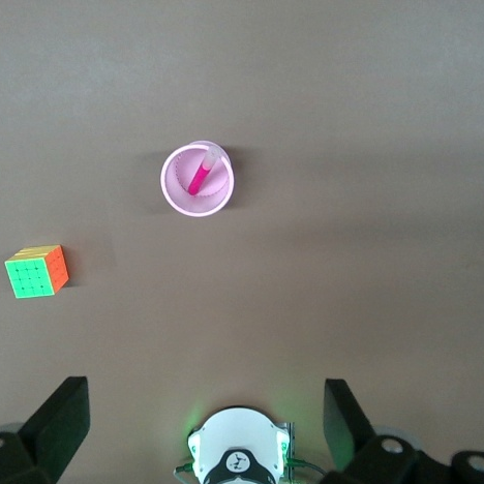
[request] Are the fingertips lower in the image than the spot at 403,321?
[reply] Yes.
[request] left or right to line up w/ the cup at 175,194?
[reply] Should be left.
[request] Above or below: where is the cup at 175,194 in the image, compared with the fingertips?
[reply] In the image, the cup at 175,194 is above the fingertips.
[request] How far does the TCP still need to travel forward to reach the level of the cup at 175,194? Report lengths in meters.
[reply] 0.387 m.
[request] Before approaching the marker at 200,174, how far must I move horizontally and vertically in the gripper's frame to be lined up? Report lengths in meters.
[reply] Go 0.032 m left and 0.133 m up.
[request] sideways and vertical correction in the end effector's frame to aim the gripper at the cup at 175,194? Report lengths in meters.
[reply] It's 0.066 m left and 0.106 m up.
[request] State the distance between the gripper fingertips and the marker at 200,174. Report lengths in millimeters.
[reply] That's about 407 mm.
